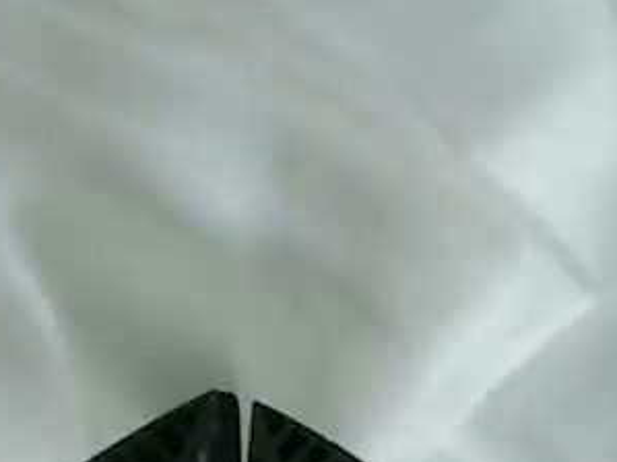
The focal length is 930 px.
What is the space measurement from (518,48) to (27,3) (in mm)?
66

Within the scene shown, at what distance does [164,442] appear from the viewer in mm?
119

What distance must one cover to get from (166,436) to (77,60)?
0.052m

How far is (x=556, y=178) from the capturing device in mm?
134

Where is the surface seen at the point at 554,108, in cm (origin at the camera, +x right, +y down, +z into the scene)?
(3.3, -1.7, 13.1)

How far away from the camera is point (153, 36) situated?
12.7 centimetres

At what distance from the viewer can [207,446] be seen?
120mm

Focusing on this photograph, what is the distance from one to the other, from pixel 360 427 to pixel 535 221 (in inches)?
1.56

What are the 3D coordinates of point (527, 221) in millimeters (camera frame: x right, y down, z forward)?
(31, -1, 135)

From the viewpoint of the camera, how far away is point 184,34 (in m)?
0.127

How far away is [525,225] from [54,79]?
0.226 ft

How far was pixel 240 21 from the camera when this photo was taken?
0.126 metres

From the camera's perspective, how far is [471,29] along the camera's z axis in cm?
12.7

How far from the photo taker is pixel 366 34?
128 mm

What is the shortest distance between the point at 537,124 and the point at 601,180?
1.3cm

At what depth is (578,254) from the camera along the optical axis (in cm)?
13.9

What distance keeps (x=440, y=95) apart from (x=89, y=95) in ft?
0.158

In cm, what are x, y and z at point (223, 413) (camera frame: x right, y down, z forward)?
(-1.2, 2.5, 12.7)
